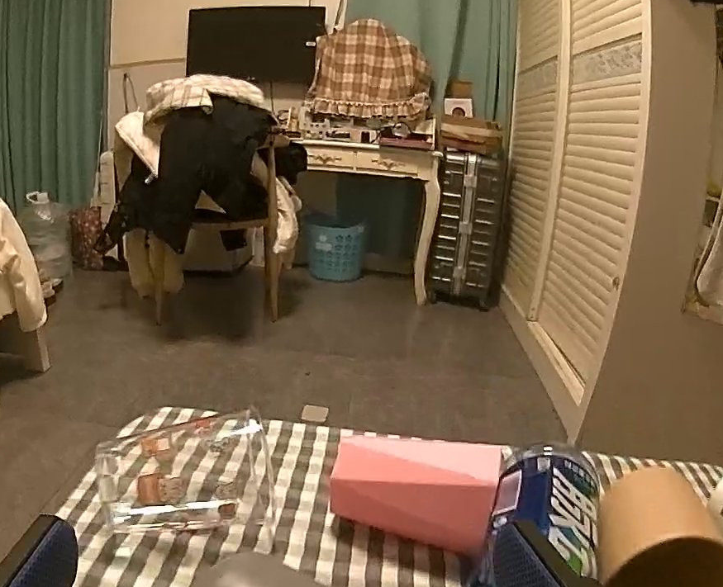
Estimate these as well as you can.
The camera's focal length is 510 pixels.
For this image, determine the depth of the surface at (564, 326). Report lengths in metres. A rough figure will do.
=> 1.7 metres
Distance of the surface at (77, 389) from the lens? Report lengths in metres. A rough figure will do.
=> 1.3 metres
Estimate the camera's range to the surface at (715, 378). Report lengths in metres. A rough figure will do.
=> 1.2 metres
Which one is farther, camera-wise: the surface at (570, 150) or the surface at (562, 529)?
=> the surface at (570, 150)
4 metres: is the surface at (230, 199) farther than that from the camera? (yes/no)
=> no
